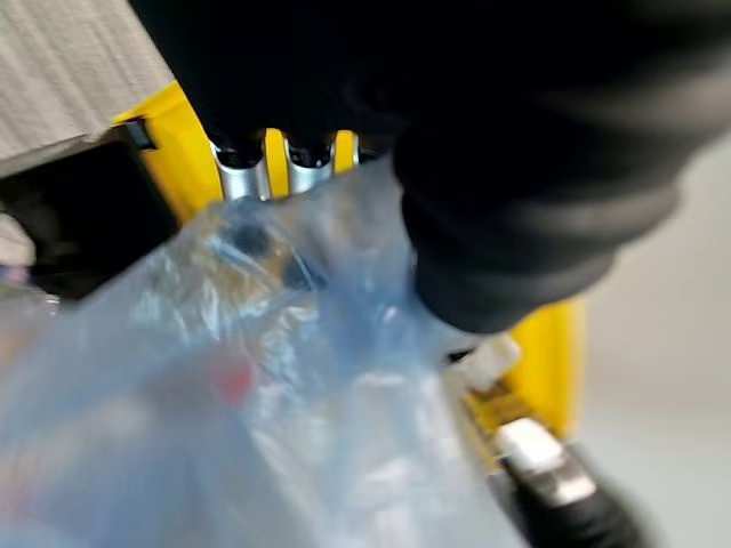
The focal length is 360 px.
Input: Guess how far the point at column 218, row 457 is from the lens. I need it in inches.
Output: 3.4 in
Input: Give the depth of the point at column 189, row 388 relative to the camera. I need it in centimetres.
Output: 9.5 cm
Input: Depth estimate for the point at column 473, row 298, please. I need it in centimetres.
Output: 6.7 cm
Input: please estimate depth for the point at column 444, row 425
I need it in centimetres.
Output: 9.6 cm
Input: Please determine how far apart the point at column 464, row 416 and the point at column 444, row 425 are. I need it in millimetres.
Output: 26 mm
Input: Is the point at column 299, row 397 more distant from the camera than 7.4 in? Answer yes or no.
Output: no
